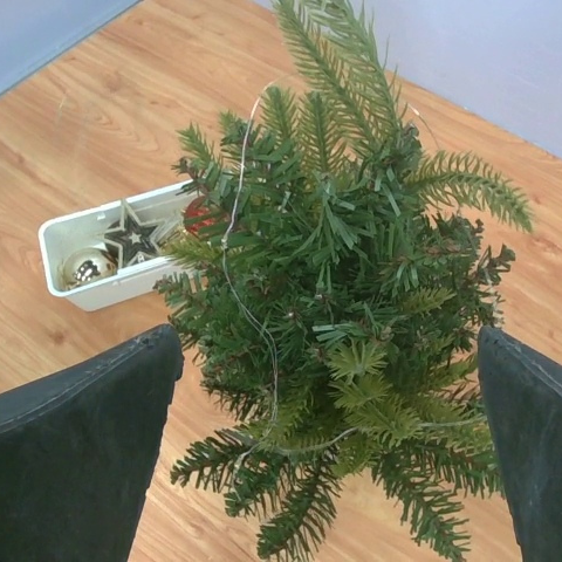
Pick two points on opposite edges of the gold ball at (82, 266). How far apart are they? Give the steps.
True span: about 5.2 cm
Edge pixels: (62, 274), (110, 257)
Apparent span = sqrt((110 - 62)^2 + (274 - 257)^2) = 51 px
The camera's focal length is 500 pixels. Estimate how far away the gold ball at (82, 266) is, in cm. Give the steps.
Distance from the camera = focal length * true span / apparent span = 500 * 5.2 / 51 = 51.0 cm
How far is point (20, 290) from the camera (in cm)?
57.1
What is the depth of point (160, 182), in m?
0.655
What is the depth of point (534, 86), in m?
0.659
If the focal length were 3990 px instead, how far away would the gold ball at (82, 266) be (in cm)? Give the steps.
Distance from the camera = focal length * true span / apparent span = 3990 * 5.2 / 51 = 406.8 cm
